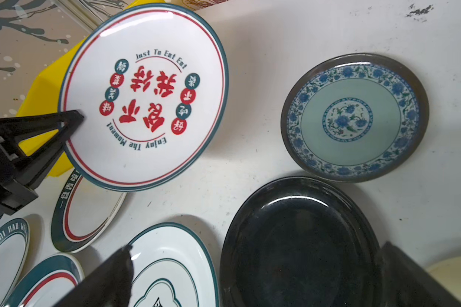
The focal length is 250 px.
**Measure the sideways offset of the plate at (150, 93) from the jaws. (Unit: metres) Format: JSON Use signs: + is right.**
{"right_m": -0.120}

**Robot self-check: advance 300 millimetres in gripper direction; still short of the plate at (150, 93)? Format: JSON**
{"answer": false}

